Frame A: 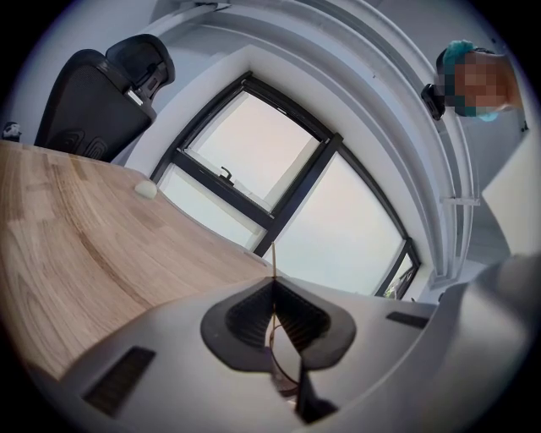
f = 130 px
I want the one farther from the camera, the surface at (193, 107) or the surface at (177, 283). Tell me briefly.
Farther: the surface at (193, 107)

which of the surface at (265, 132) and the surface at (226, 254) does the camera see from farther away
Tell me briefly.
That would be the surface at (265, 132).

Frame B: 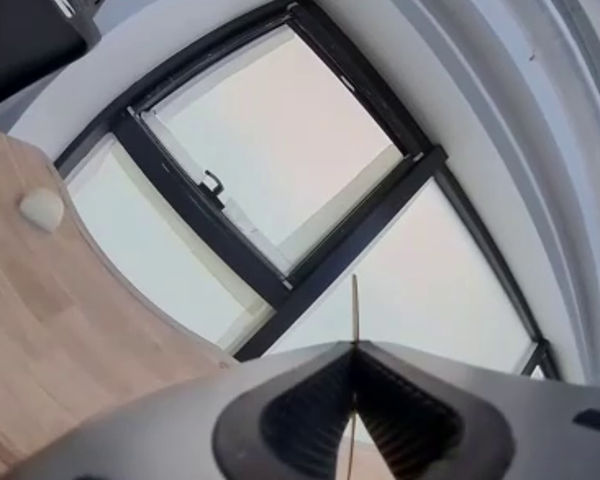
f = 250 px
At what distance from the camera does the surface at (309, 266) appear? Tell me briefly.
0.835 metres, roughly.

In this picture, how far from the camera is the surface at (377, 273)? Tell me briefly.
It's 0.957 metres away.

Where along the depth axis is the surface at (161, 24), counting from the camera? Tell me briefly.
It's about 0.510 metres away.

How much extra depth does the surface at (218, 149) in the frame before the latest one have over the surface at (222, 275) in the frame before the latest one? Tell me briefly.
0.499 metres behind.

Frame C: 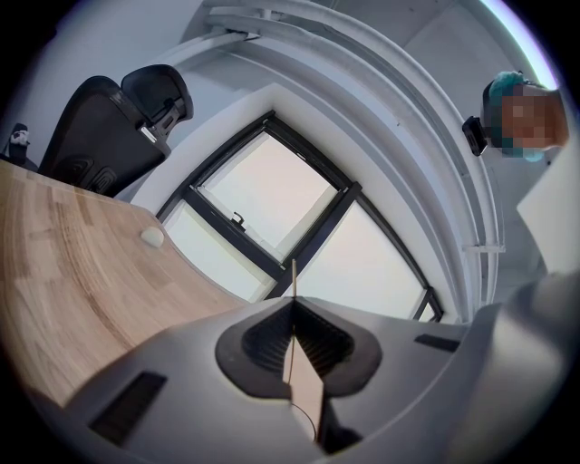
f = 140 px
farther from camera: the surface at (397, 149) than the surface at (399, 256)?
no

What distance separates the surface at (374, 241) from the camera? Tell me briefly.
Its depth is about 1.054 metres.

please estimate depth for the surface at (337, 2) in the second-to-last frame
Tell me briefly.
0.696 metres or so.

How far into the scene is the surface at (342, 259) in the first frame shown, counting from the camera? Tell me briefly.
That's 1.036 metres.

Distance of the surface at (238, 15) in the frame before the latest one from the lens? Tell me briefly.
Around 0.677 metres.

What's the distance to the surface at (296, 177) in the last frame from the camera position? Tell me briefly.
Roughly 0.937 metres.

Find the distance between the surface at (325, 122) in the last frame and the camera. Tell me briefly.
Depth: 0.696 metres.

